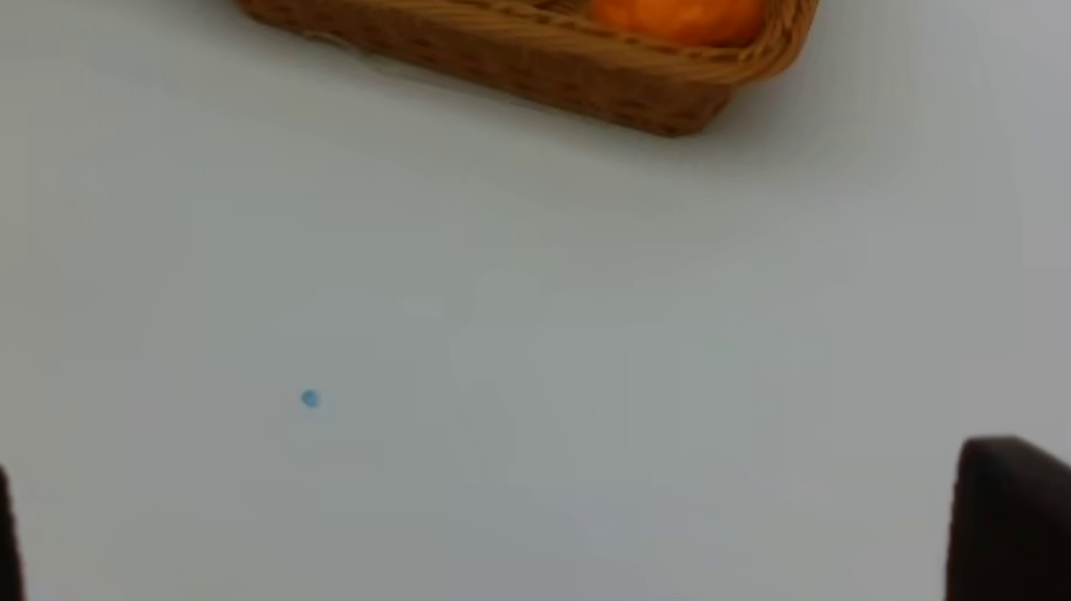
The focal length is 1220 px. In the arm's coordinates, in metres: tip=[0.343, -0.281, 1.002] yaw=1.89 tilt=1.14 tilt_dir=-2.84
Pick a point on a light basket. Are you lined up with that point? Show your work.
Light basket: at (468, 39)
Spot straight below the gripper: below the picture
Offset right in the picture ≈ 0.025 m
Offset up in the picture ≈ 0.338 m
Picture right, in the arm's axes = (cos(yaw), sin(yaw)) = (cos(1.89), sin(1.89)) = (-0.314, 0.949)
Picture up, in the arm's axes = (-sin(yaw), cos(yaw)) = (-0.949, -0.314)
Move = offset right × picture right + offset up × picture up = 0.025 × (-0.314, 0.949) + 0.338 × (-0.949, -0.314) = (-0.329, -0.082) m
New position = tip + move = (0.343, -0.281) + (-0.329, -0.082) = (0.014, -0.363) m
Length of the move = √((-0.329)² + (-0.082)²) = 0.339 m
Lined up (within 0.02 m)? 0.339 ≥ 0.02, so no
